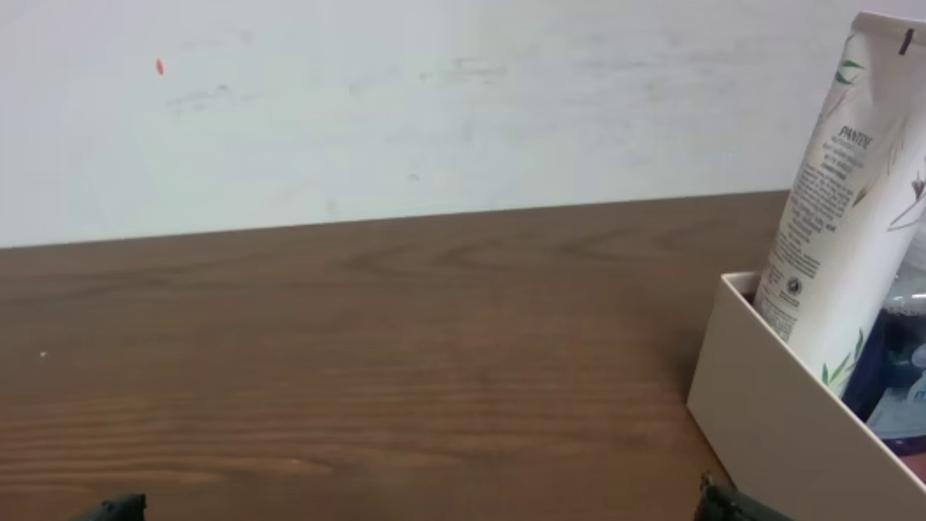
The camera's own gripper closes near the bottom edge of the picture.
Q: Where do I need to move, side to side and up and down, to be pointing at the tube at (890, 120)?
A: Shift it 178 mm to the right and 46 mm up.
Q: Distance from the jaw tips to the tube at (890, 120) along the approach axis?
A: Something like 149 mm.
